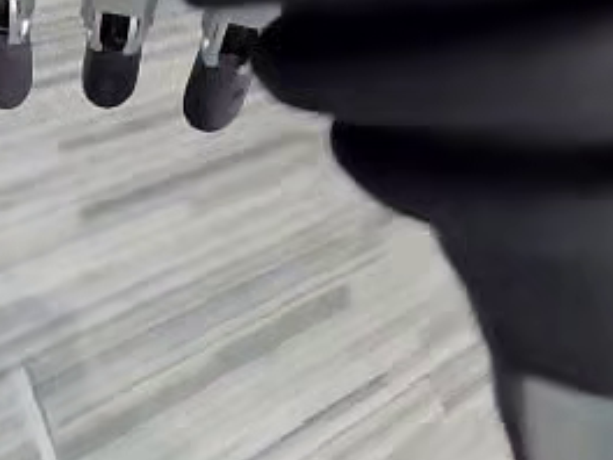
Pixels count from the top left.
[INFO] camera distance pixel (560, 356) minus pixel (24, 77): -3.7 inches.
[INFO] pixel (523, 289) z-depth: 3.5 inches.
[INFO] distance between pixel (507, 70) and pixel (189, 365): 29.8 inches.
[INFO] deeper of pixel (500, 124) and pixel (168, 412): Pixel (168, 412).
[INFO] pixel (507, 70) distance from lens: 2.6 inches.
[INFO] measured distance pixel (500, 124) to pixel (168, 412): 29.5 inches.
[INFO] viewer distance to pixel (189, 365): 31.1 inches.
